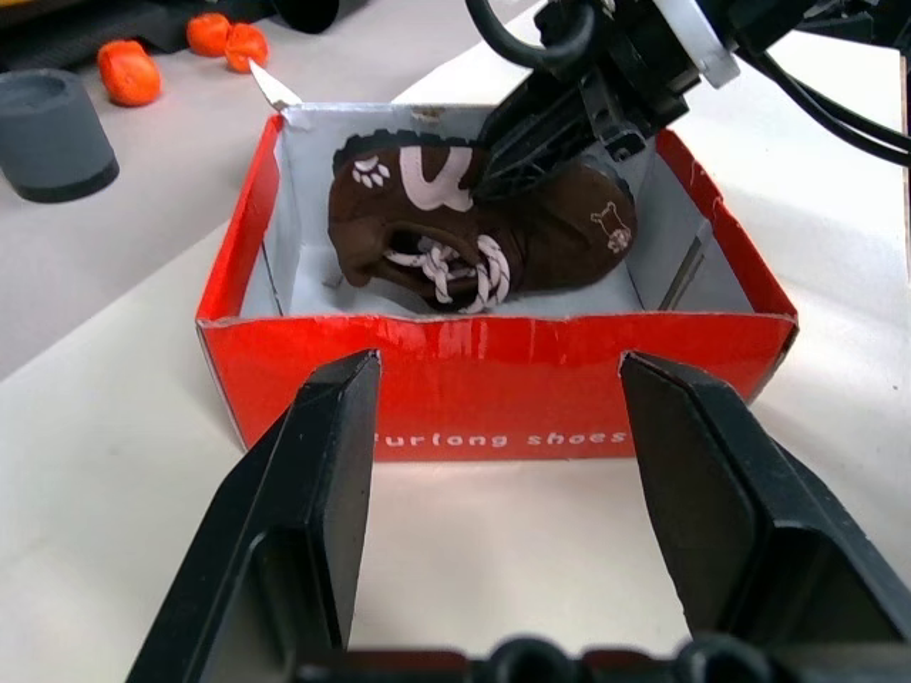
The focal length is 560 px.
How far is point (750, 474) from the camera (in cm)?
6.4
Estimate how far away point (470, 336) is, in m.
0.178
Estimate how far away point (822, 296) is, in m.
0.298
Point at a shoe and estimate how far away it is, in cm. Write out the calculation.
Location: (409, 226)
Endpoints: (329, 208), (627, 251)
Size in pixels = √((627 - 329)² + (251 - 208)²) = 301 px
True size ≈ 14.2 cm
Distance from the camera = focal length · true size / size in pixels = 560 · 14.2 / 301 = 26.4 cm
